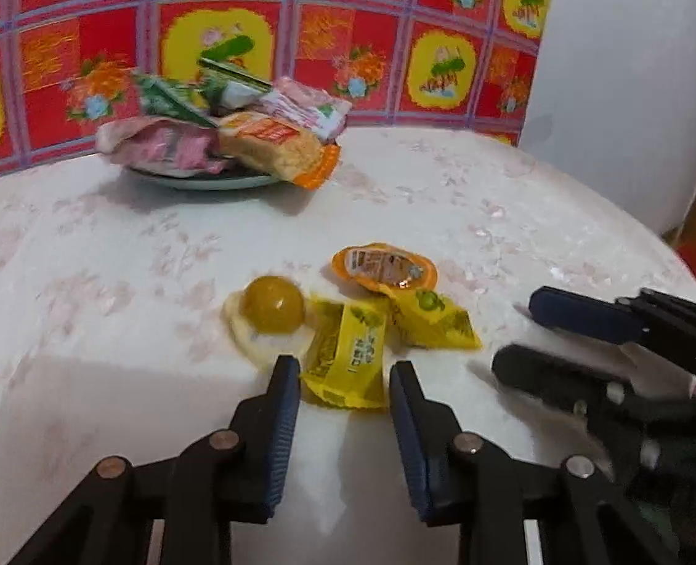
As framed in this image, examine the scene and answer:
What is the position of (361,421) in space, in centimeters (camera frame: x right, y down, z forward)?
(0.5, 4.8, 12.3)

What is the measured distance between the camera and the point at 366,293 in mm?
176

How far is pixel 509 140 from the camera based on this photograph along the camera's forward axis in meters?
0.589

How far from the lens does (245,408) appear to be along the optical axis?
9.2cm

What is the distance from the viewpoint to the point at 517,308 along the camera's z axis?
0.181 meters

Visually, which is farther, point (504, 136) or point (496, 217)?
point (504, 136)

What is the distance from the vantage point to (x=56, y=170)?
0.855 ft

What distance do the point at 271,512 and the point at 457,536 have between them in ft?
0.200

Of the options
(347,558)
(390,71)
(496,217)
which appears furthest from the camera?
(390,71)

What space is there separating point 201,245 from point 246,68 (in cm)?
25.3

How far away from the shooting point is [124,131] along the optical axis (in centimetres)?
17.9

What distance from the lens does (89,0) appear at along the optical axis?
212 millimetres

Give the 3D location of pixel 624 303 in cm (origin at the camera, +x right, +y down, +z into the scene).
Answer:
(13.4, 1.1, 14.7)

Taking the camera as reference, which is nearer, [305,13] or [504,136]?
[305,13]

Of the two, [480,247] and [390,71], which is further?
[390,71]

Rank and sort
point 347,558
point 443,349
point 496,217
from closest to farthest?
point 347,558, point 443,349, point 496,217

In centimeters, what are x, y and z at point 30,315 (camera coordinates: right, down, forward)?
(-14.9, 1.7, 13.1)

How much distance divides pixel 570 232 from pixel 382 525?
259mm

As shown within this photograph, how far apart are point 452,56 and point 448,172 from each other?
0.797 ft

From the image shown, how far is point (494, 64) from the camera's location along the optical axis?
0.470 metres

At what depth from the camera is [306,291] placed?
17.2cm

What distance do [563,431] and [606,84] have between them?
86.5 cm

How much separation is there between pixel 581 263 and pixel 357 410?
197 mm
